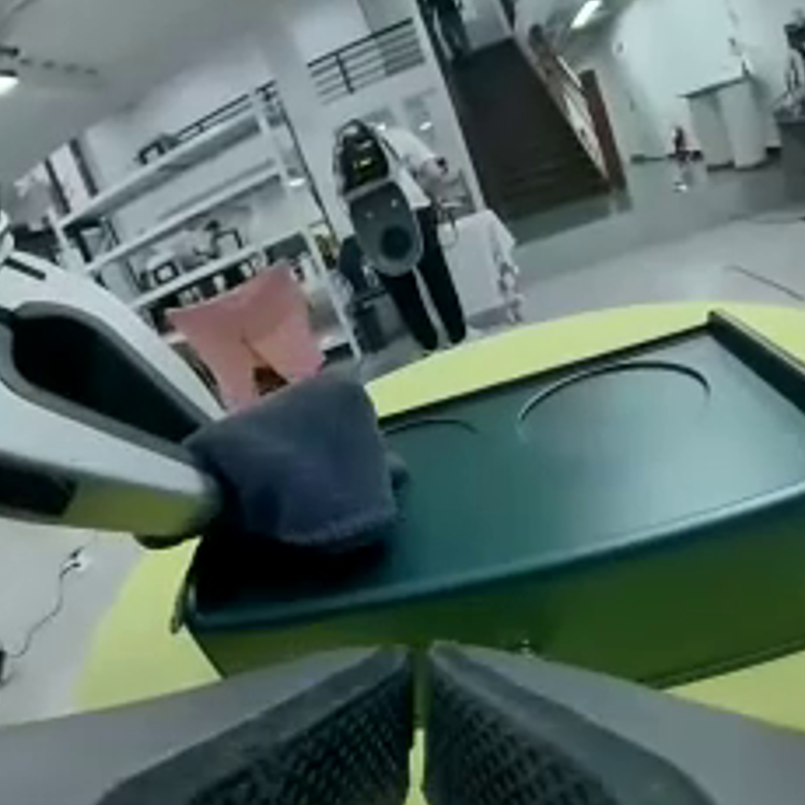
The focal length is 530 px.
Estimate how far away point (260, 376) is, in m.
2.756
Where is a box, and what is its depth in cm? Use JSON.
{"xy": [600, 477], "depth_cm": 18.7}
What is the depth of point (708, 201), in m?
3.751
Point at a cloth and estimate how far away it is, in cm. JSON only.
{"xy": [302, 463], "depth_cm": 18.0}
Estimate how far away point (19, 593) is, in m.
2.241
